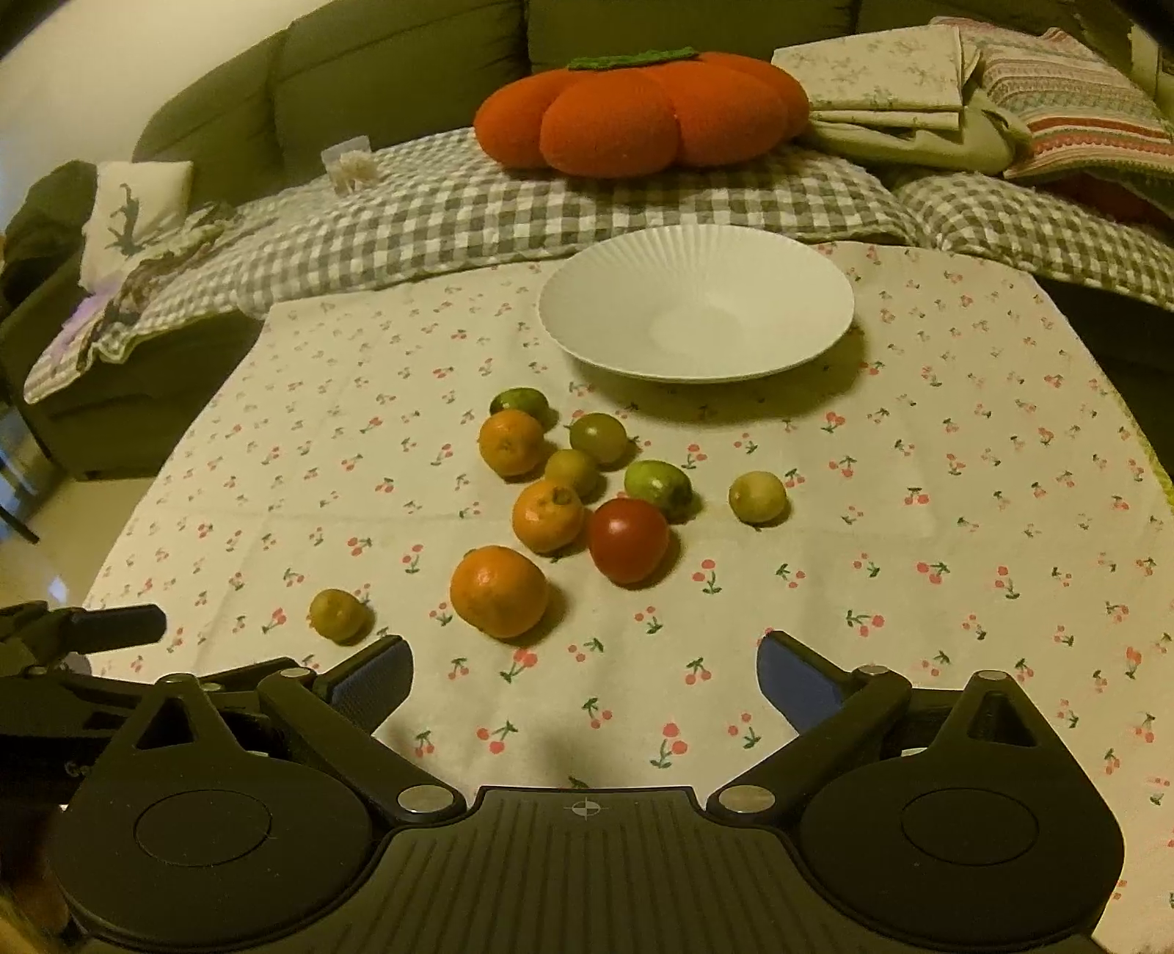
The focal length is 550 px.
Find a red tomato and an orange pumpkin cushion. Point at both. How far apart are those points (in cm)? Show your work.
Red tomato: at (625, 531), depth ≈ 24.2 cm
Orange pumpkin cushion: at (613, 117), depth ≈ 39.7 cm
Gap across the image ≈ 35.5 cm
Depth gap = 39.7 - 24.2 = 15.5 cm
Straight-line distance = √(gap across the image² + depth gap²) = √(35.5² + 15.5²) = 38.7 cm
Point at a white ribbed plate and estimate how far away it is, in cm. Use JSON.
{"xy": [674, 303], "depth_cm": 39.1}
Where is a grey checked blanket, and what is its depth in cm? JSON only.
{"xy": [442, 210], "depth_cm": 49.1}
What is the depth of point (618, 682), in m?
0.22
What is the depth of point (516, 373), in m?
0.37
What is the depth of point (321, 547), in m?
0.30
